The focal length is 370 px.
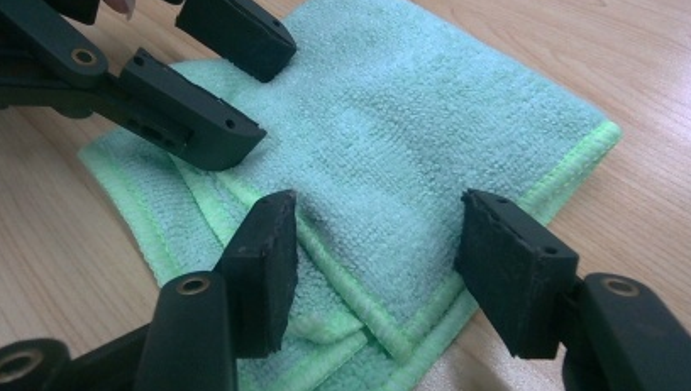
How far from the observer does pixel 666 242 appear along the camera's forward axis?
0.110m

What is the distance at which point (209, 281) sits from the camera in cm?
6.4

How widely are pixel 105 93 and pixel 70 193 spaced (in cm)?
6.2

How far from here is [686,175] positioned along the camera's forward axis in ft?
0.404

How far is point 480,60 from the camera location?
0.354 ft

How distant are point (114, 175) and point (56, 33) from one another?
0.041 m

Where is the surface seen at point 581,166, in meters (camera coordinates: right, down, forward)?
(0.061, -0.007, 0.094)

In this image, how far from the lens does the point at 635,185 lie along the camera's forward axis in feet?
0.400

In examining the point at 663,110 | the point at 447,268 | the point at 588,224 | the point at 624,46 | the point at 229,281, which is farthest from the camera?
the point at 624,46

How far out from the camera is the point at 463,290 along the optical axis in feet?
0.293

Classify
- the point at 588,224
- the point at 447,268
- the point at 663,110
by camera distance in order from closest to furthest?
1. the point at 447,268
2. the point at 588,224
3. the point at 663,110

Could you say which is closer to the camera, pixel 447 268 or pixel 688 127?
pixel 447 268

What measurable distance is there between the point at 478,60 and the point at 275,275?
0.085 m

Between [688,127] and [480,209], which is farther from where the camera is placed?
[688,127]

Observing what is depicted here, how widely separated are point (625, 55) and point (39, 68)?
0.687 feet

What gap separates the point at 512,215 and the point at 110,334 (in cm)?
11.1

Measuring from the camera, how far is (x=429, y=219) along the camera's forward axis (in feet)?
0.301

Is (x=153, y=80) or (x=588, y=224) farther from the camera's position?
(x=588, y=224)

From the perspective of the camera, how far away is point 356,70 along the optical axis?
0.383 feet

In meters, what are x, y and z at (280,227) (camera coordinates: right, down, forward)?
(-0.013, 0.007, 0.076)

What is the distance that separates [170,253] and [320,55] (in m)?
0.088

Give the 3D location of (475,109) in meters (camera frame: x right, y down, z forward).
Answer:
(0.035, -0.023, 0.100)

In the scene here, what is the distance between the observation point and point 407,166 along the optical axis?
97mm
